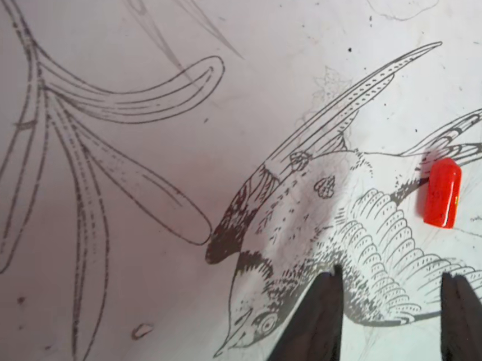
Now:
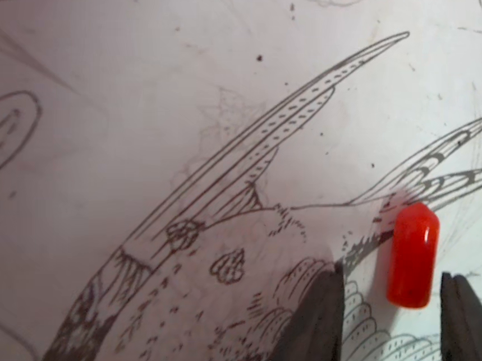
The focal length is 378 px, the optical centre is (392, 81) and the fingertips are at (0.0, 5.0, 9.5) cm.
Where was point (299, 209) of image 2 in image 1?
[369, 154]
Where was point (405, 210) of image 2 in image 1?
[436, 165]
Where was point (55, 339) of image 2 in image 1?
[223, 218]
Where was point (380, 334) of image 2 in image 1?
[417, 251]
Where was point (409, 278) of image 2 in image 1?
[439, 211]
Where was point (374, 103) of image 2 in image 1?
[418, 88]
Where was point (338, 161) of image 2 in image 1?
[394, 124]
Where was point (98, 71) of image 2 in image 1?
[257, 48]
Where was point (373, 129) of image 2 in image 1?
[417, 105]
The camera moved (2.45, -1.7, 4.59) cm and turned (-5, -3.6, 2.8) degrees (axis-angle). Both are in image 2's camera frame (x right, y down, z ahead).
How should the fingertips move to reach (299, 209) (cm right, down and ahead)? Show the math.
Match in image 1: (369, 154)
Lens distortion: small
With the camera's turn undone = (369, 154) rotated by (5, 3.6, -2.8) degrees = (396, 121)
Parallax in x = 396 - 299 = 97 px
Pixels from centre = 396 - 392 = 4 px
Depth = (focal length * move right - pixels from centre * move ahead) / parallax = (378 * 2.45 - 4 * 4.59) / 97 = (926.1 - 18.36) / 97 = 907.74 / 97 = 9.4 cm
Right of the camera ≈ -2.3 cm
Down from the camera ≈ 3.0 cm
From the fingertips = (right, down, depth) - fingertips = (-2.3, 3.0, 9.4) - (0.0, 5.0, 9.5) = (-2.3, -2.0, -0.1) cm
Between the fingers? no
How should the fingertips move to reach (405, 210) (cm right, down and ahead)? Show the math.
Match in image 1: (436, 165)
Lens distortion: small
With the camera's turn undone = (436, 165) rotated by (5, 3.6, -2.8) degrees = (463, 129)
Parallax in y = 129 - 210 = -81 px
Pixels from centre = 129 - 81 = 48 px
Depth = (focal length * move down - pixels from centre * move ahead) / parallax = (378 * (-1.7) - 48 * 4.59) / (-81) = (-642.6 - 220.32) / (-81) = -862.92 / (-81) = 10.7 cm
Right of the camera ≈ 0.4 cm
Down from the camera ≈ 3.4 cm
From the fingertips = (right, down, depth) - fingertips = (0.4, 3.4, 10.7) - (0.0, 5.0, 9.5) = (0.4, -1.6, 1.2) cm
Between the fingers? no
